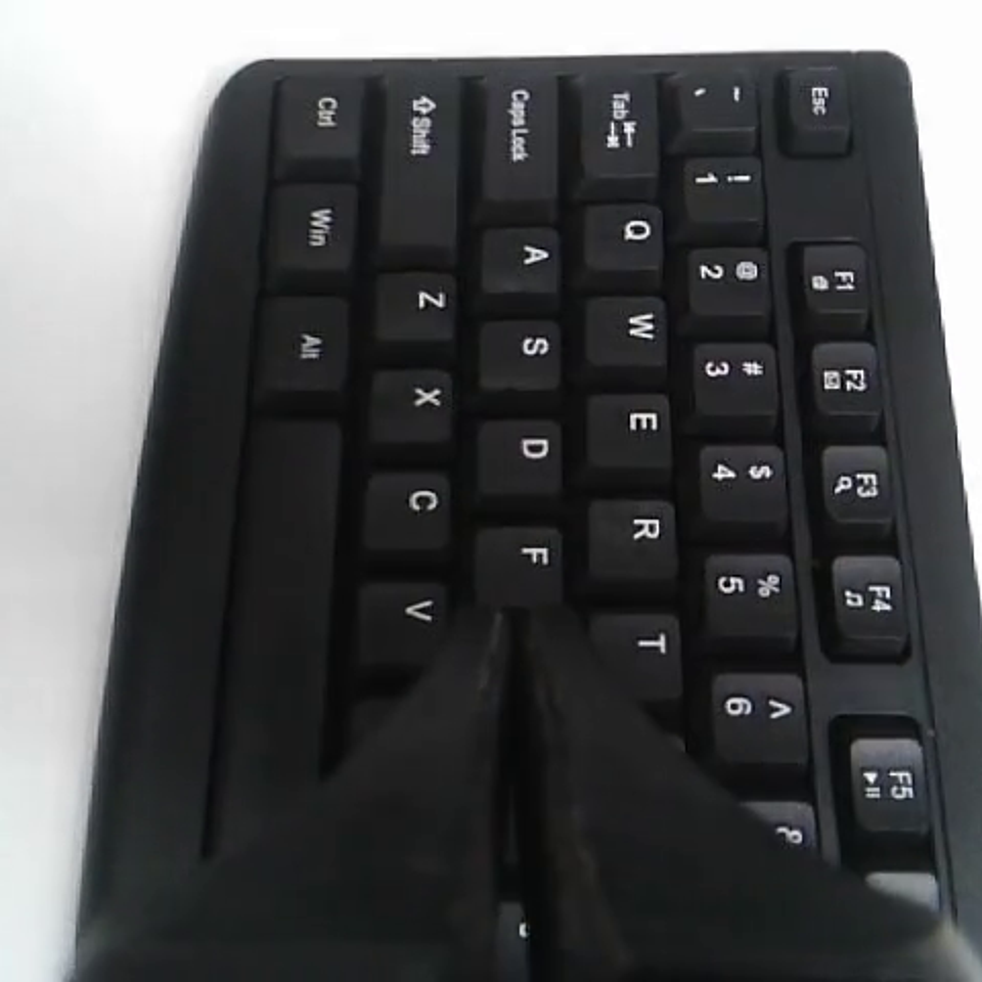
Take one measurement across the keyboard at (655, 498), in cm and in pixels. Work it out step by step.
True span ≈ 14.2 cm
Edges: (141, 467), (964, 518)
Span in pixels = √((964 − 141)² + (518 − 467)²) = 825 px
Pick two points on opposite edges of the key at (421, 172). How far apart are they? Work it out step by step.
True span ≈ 1.4 cm
Edges: (380, 171), (456, 173)
Span in pixels = √((456 − 380)² + (173 − 171)²) = 76 px
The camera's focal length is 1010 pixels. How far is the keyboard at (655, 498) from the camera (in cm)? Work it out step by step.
Depth = focal length × true span / span in pixels = 1010 × 14.2 / 825 = 17.4 cm
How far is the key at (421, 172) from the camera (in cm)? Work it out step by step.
Depth = focal length × true span / span in pixels = 1010 × 1.4 / 76 = 18.6 cm
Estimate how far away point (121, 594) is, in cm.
17.6
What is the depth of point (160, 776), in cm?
16.2
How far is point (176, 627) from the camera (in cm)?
16.9
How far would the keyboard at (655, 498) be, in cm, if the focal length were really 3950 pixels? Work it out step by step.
Depth = focal length × true span / span in pixels = 3950 × 14.2 / 825 = 68.0 cm
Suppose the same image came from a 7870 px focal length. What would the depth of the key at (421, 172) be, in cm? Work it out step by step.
Depth = focal length × true span / span in pixels = 7870 × 1.4 / 76 = 145.0 cm
